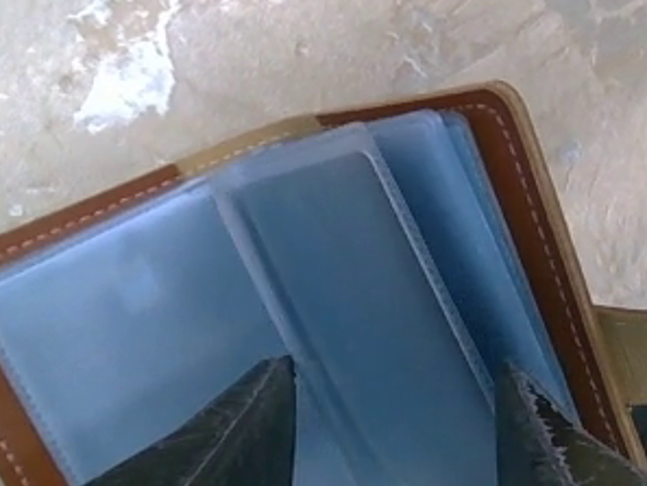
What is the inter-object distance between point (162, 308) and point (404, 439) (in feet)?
0.18

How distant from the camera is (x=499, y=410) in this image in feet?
0.41

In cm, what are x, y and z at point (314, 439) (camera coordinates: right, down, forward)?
(-0.2, 4.3, 18.7)

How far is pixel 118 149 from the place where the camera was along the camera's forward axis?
18.8 centimetres

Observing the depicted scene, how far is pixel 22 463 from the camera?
17.3 centimetres

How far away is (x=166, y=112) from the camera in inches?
7.54

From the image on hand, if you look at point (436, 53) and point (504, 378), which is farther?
point (436, 53)

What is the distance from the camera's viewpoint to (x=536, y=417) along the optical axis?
0.363ft

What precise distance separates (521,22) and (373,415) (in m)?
0.11

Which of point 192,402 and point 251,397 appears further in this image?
point 192,402

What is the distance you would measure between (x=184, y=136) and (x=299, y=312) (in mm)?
47

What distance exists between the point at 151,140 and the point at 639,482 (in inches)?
5.25

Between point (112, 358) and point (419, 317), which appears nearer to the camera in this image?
point (419, 317)

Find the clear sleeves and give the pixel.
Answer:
(360, 266)

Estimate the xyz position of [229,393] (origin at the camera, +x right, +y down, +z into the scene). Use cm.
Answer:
(-1.3, 2.2, 12.9)

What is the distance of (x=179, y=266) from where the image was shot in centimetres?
17.7

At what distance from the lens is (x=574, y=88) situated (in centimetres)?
23.0

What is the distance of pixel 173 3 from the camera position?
0.628 ft
